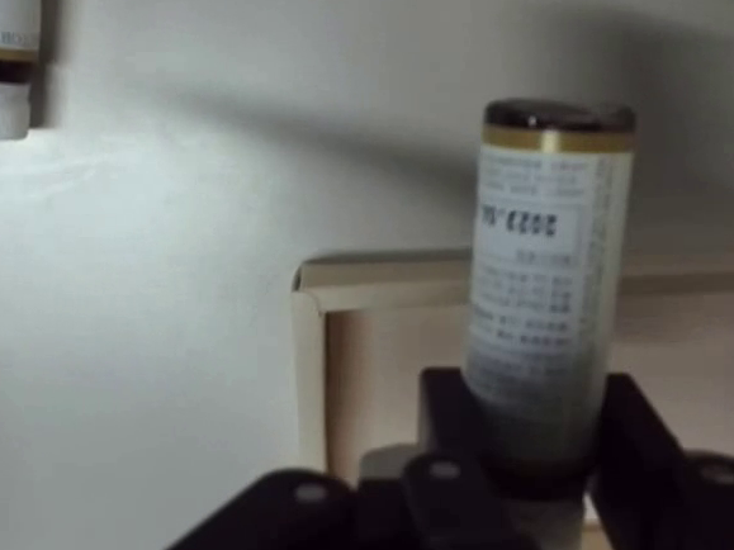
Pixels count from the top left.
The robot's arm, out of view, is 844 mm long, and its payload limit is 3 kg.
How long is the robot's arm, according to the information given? 844 mm
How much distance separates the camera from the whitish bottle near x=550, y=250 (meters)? 0.146 metres
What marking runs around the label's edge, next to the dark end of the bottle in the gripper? A gold-yellow band
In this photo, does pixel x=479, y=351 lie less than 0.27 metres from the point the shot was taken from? yep
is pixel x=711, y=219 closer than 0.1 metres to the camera nope
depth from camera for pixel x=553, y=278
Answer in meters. 0.146 metres
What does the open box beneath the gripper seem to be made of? Cardboard or paperboard
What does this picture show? A dark gripper holds an upside-down bottle with a white label above an open box on a pale surface, with part of another bottle at the top left.
